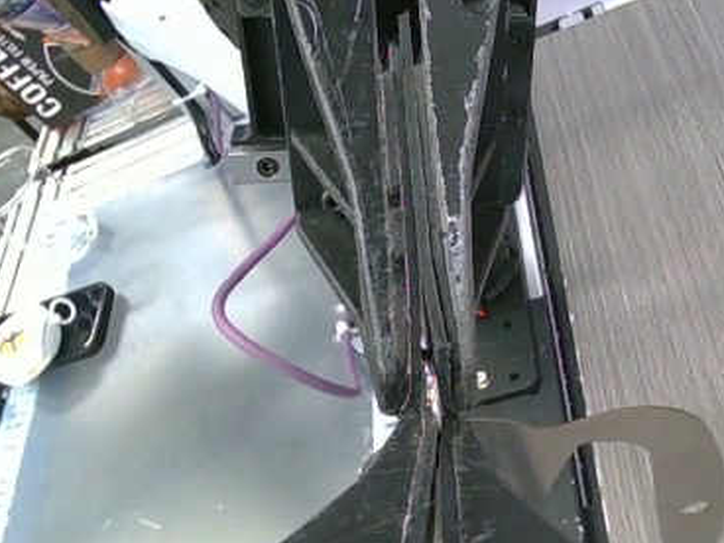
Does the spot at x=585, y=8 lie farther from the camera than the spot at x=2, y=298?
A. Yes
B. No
B
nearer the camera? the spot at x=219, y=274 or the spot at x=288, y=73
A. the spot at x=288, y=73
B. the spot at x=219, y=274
A
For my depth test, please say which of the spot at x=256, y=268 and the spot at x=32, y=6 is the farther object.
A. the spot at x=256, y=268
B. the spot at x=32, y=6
B
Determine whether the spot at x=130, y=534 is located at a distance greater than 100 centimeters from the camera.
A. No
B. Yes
A
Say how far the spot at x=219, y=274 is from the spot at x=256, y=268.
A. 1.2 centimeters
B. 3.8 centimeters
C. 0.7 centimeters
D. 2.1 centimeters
B
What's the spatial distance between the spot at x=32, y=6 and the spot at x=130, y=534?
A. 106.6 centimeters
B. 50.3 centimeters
B
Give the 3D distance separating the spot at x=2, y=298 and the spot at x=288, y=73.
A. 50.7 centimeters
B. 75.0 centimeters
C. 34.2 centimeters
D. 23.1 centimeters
B
